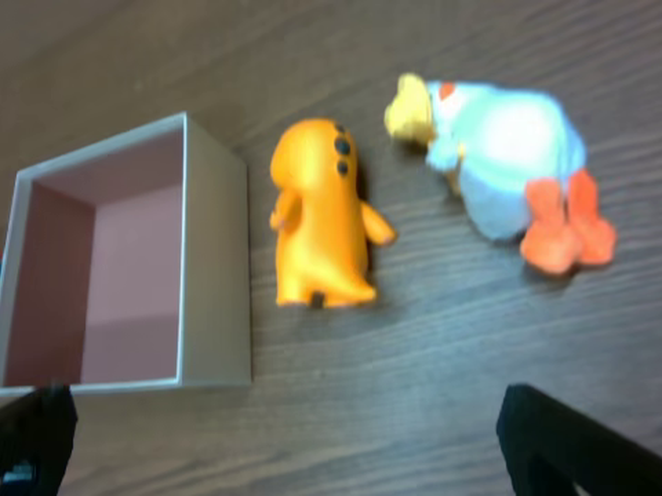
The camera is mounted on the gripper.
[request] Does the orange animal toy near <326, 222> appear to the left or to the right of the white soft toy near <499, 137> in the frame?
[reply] left
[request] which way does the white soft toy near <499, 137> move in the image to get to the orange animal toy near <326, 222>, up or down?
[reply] down
